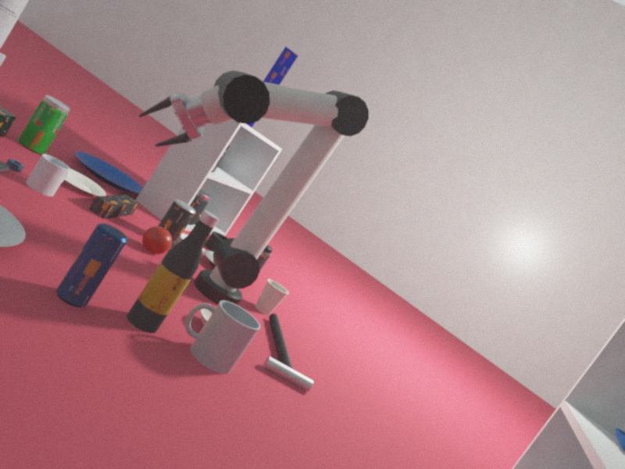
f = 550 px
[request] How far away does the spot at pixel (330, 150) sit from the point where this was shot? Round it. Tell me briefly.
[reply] The camera is 1.3 metres from the spot at pixel (330, 150).
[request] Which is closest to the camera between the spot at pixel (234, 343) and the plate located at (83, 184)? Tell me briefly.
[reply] Going with the spot at pixel (234, 343).
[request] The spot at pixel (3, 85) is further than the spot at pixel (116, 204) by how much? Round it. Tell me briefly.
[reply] It's 0.7 metres farther away.
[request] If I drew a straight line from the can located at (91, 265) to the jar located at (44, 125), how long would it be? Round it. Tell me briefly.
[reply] roughly 0.8 metres
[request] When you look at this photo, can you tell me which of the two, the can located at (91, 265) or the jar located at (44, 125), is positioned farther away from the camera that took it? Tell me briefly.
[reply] The jar is the farther one.
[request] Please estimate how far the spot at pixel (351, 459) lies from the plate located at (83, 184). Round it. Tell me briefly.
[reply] It's about 1.1 metres.
